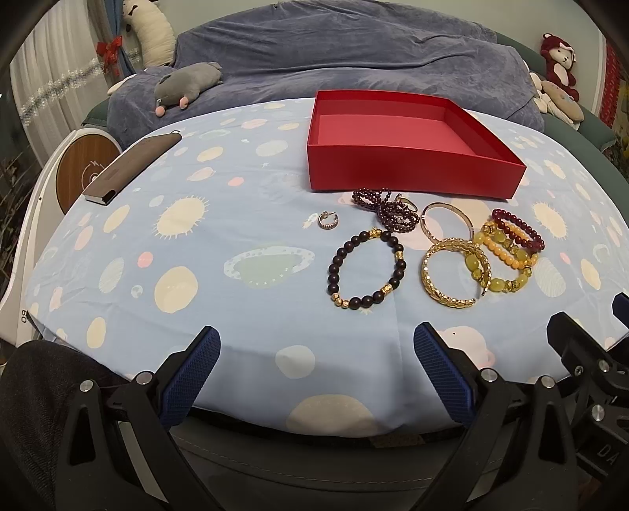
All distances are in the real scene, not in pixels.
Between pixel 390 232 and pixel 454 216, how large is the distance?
7.6cm

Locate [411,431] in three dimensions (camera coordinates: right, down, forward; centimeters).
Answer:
(5.6, 10.3, 10.5)

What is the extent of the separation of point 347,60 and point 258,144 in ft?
3.59

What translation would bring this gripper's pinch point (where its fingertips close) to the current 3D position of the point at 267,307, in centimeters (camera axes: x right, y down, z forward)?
(-3.3, 0.2, 3.5)

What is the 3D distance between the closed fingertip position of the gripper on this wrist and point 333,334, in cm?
2.7

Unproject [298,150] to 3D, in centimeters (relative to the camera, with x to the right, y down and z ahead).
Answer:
(-2.2, -13.9, 30.0)

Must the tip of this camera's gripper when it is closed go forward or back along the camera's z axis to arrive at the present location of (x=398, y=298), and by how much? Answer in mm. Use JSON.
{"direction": "forward", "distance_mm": 28}

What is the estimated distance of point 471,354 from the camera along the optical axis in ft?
0.41

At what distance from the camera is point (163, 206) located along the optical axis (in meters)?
0.25

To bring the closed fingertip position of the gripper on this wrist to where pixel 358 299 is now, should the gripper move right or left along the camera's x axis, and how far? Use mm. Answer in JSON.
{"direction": "right", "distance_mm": 29}

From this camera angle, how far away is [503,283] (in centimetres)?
14.8

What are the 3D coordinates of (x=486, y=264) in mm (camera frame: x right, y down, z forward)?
(132, 7, 153)

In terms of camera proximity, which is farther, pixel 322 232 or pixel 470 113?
pixel 470 113

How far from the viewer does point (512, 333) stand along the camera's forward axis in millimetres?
128

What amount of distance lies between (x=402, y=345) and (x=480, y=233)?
0.416 feet

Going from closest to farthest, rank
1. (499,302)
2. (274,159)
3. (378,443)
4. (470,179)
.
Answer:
(378,443)
(499,302)
(470,179)
(274,159)

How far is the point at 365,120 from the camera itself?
35.5cm

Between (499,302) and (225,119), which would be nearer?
(499,302)

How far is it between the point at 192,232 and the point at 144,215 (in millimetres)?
103

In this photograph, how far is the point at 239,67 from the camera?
104.2cm

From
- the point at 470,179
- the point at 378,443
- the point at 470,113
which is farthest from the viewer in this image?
the point at 470,113

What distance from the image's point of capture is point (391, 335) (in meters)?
0.14

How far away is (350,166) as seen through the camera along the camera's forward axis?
20.9 centimetres

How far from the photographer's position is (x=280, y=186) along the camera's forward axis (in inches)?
9.81

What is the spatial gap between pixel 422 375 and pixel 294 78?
1128 millimetres

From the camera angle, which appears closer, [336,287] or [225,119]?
[336,287]

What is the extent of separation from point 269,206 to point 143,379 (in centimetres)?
19.5
